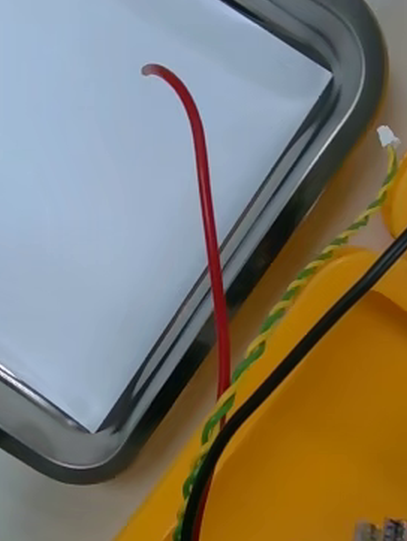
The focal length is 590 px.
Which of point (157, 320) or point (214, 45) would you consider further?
point (157, 320)

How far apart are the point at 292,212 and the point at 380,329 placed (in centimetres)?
8.0

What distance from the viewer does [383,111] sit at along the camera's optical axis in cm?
27.1

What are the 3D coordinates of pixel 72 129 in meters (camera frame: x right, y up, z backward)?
(-0.062, 0.067, -0.284)

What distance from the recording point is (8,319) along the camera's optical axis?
0.30m

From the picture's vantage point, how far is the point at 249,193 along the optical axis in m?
0.28

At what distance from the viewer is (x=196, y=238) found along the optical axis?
286 millimetres

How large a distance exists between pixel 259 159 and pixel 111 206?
0.07 meters

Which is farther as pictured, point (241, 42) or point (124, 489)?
point (124, 489)

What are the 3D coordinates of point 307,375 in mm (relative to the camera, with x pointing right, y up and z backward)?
(52, -53, -293)

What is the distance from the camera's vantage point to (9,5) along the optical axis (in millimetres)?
278

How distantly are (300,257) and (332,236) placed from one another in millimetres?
18

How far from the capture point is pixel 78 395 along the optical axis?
307mm

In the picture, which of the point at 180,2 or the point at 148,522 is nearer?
the point at 148,522

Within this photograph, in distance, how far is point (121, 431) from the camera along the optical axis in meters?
0.29

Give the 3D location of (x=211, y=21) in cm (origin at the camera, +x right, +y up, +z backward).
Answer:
(0.3, 11.0, -27.0)

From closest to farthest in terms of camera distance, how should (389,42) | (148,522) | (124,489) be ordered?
(148,522), (389,42), (124,489)

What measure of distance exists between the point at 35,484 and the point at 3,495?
21mm

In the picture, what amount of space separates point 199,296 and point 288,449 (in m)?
0.09

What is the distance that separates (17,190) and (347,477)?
22.2 centimetres

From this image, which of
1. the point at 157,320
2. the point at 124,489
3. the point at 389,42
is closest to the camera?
the point at 389,42

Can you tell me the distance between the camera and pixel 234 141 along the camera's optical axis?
0.908 ft

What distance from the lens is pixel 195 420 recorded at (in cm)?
30.5
